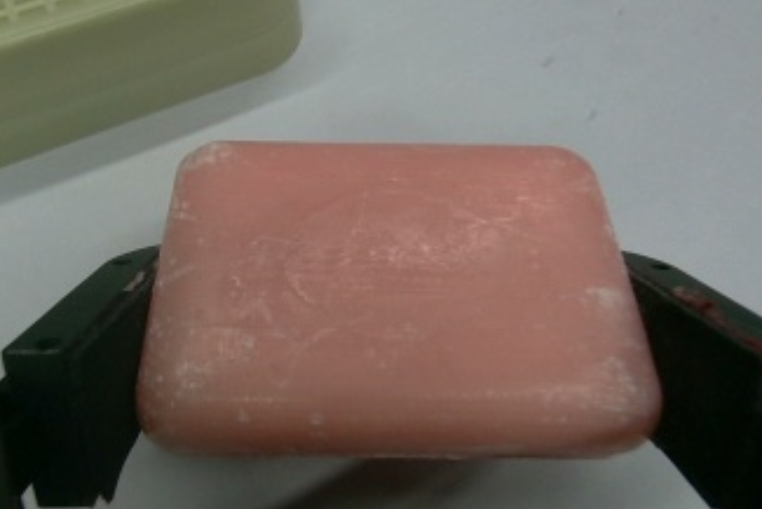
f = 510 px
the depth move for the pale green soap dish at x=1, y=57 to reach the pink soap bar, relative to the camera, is closer
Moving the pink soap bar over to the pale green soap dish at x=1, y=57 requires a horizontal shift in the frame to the left.
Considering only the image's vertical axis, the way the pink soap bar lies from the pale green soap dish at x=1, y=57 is down.
